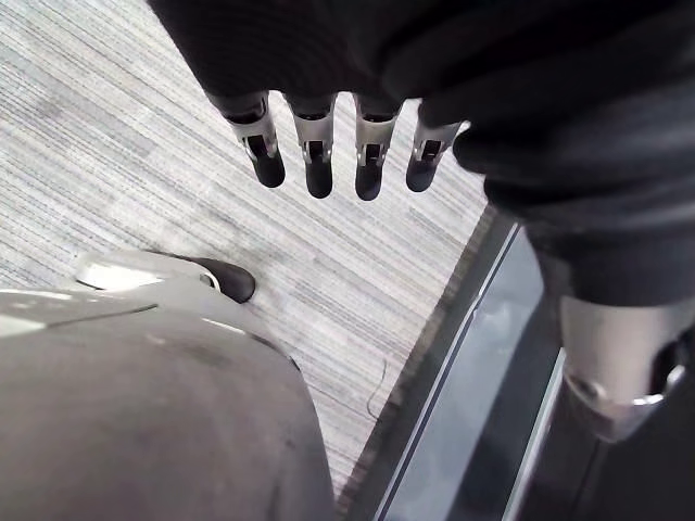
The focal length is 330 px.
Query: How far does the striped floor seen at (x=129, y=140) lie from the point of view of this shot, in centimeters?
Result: 53.1 cm.
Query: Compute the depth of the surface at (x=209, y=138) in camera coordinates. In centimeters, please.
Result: 56.1 cm.
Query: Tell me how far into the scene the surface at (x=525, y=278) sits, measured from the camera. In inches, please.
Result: 22.1 in.
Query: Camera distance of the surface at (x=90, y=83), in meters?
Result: 0.520 m.
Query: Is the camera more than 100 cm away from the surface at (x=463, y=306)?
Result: Nope.
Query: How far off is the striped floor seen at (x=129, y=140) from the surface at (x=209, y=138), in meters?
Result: 0.119 m.
